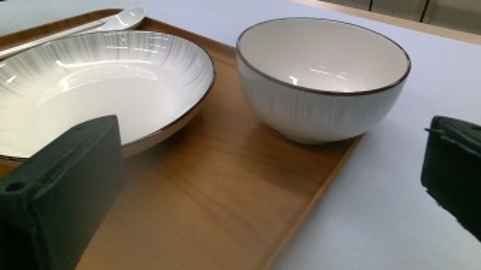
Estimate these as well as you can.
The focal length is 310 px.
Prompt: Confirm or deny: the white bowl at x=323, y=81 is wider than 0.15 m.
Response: No

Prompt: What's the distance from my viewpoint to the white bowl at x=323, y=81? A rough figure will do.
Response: Somewhere near 27 cm.

